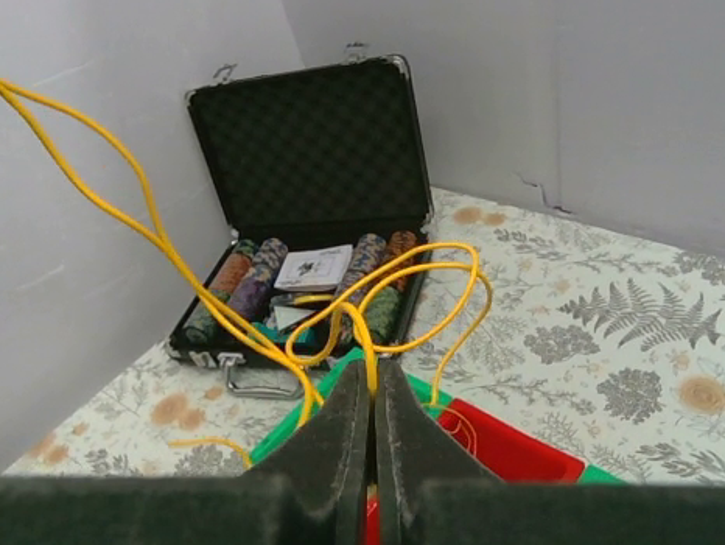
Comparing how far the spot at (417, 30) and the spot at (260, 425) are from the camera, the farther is the spot at (417, 30).
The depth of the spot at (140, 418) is 71.5 centimeters.
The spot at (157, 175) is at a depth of 80.9 centimeters.
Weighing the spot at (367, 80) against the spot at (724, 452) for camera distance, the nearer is the spot at (724, 452).
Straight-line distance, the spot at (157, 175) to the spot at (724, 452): 70.6 centimeters.
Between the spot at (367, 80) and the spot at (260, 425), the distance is 40.4 centimeters.
